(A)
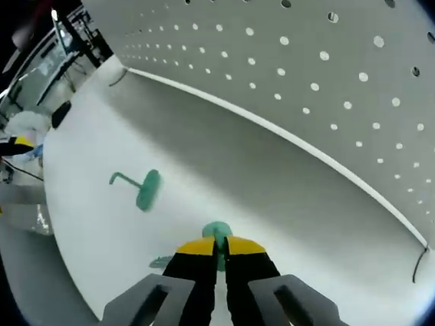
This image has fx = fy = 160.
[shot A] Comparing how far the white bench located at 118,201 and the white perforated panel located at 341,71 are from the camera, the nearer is the white perforated panel.
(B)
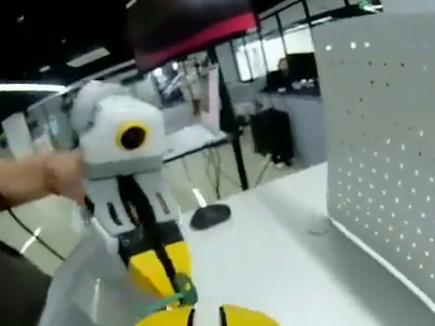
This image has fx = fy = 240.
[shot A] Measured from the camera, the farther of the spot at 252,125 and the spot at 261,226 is the spot at 252,125.
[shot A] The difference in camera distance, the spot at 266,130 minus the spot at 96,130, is -6.5 cm.
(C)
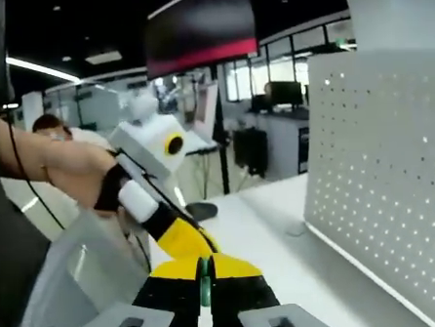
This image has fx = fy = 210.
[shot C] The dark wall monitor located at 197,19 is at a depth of 64.8 cm.
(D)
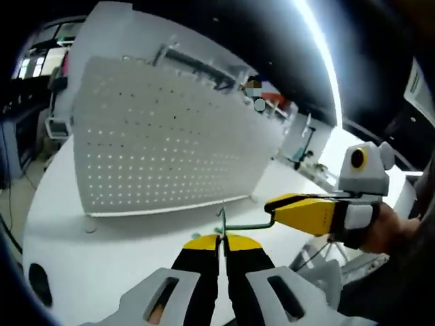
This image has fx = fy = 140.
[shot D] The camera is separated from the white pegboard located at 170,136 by 30.9 cm.
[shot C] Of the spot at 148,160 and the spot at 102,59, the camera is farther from the spot at 102,59.
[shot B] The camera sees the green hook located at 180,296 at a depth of 14.5 cm.
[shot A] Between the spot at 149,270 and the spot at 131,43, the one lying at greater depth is the spot at 131,43.
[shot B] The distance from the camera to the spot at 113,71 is 474.7 cm.
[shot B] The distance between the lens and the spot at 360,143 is 31.5 cm.
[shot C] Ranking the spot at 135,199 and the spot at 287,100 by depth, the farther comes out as the spot at 287,100.
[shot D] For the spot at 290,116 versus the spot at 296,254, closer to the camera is the spot at 296,254.
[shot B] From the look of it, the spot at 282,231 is 46.0 cm from the camera.
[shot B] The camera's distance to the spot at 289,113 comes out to 261.9 cm.
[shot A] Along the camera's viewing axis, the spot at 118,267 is 13.3 cm out.
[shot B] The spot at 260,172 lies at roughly 262.1 cm from the camera.
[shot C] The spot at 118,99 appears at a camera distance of 465.5 cm.
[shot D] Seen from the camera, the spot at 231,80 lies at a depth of 263.4 cm.
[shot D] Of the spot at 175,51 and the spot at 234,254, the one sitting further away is the spot at 175,51.
